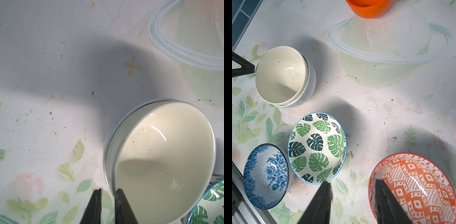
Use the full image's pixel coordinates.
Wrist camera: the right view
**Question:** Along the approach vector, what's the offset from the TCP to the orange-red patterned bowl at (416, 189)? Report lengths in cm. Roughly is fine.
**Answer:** 9

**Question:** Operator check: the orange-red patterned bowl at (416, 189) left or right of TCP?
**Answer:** right

